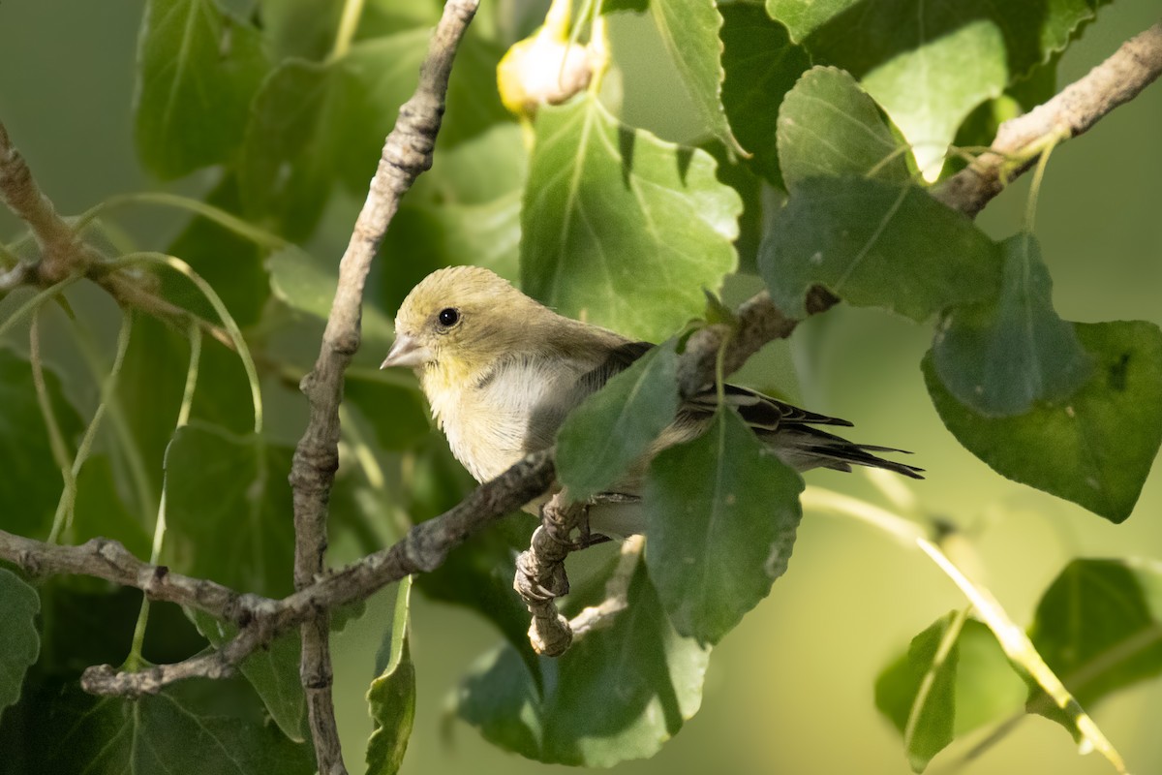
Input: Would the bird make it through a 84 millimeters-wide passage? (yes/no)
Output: yes
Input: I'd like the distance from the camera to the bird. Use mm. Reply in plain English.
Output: It's 396 millimeters away.
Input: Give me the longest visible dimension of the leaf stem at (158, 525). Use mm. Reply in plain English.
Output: Somewhere around 66 millimeters.
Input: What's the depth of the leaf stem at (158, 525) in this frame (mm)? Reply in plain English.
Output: It's about 348 millimeters away.
